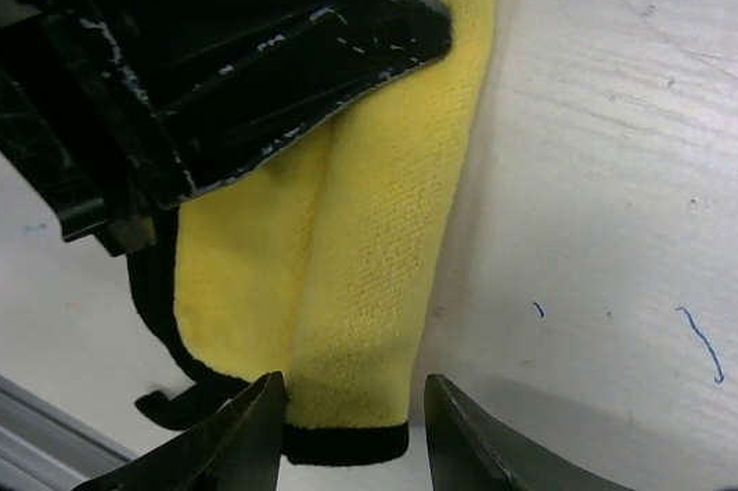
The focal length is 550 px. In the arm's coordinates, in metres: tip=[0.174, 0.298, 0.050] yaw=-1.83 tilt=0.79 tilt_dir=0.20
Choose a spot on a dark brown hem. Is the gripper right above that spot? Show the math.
Dark brown hem: pixel (348, 446)
Spot straight below the gripper: (363, 381)
Offset right in the picture ≈ -0.003 m
Offset up in the picture ≈ -0.019 m
Picture right, in the arm's axes = (cos(yaw), sin(yaw)) = (cos(-1.83), sin(-1.83)) = (-0.256, -0.967)
Picture up, in the arm's axes = (-sin(yaw), cos(yaw)) = (0.967, -0.256)
Move = offset right · picture right + offset up · picture up = -0.003 · (-0.256, -0.967) + (-0.019) · (0.967, -0.256) = (-0.018, 0.008) m
Goal = tip + move = (0.174, 0.298) + (-0.018, 0.008) = (0.156, 0.306) m
Length of the move = √((-0.018)² + 0.008²) = 0.01970 m
Lined up (within 0.02 m)? 0.01970 < 0.02, so yes
